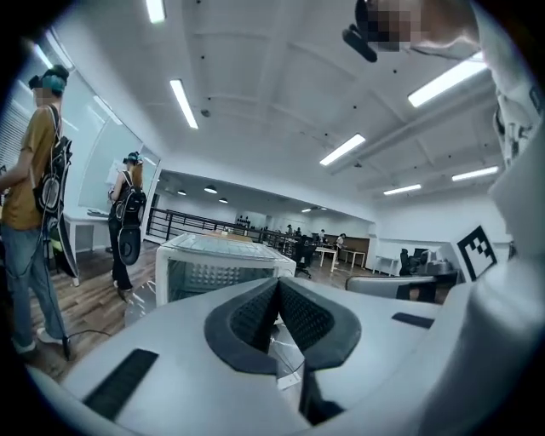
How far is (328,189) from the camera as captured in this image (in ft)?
13.98

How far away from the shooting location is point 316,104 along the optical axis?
2150 millimetres

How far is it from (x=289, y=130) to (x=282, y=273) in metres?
3.42

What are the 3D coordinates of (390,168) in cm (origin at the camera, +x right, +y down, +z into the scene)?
(363.9, -151.7, 313.0)

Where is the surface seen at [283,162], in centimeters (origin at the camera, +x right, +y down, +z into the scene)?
(27.0, -167.3, 382.0)

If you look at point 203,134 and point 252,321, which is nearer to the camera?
point 252,321

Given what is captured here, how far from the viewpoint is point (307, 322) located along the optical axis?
69 mm

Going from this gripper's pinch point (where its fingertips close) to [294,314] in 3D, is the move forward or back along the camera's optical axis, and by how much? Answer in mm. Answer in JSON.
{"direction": "back", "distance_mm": 28}

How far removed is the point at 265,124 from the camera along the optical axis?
2805 millimetres

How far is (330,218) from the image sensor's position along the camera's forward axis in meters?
5.26

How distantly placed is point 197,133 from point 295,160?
310.7 cm

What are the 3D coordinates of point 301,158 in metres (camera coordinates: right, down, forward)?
(0.810, -1.806, 3.824)

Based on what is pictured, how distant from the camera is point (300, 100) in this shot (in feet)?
7.08

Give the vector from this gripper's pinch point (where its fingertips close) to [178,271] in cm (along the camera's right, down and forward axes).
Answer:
(-36.1, 14.8, 27.4)

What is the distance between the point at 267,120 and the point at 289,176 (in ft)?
5.69

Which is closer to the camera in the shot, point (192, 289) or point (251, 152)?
point (192, 289)

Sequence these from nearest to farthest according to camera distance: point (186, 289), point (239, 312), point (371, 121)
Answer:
1. point (239, 312)
2. point (186, 289)
3. point (371, 121)

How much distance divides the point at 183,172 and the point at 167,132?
1.24 m

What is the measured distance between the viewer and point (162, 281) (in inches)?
9.69

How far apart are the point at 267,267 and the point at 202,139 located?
4.27 m

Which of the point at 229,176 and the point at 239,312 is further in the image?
the point at 229,176

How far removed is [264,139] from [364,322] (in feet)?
12.81

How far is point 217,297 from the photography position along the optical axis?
2.74 inches

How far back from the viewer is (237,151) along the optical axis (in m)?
3.47

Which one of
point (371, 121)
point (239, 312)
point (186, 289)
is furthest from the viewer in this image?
point (371, 121)

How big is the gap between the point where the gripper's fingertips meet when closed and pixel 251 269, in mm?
513

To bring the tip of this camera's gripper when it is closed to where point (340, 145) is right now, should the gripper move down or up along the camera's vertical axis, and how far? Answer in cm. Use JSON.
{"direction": "up", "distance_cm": 144.6}
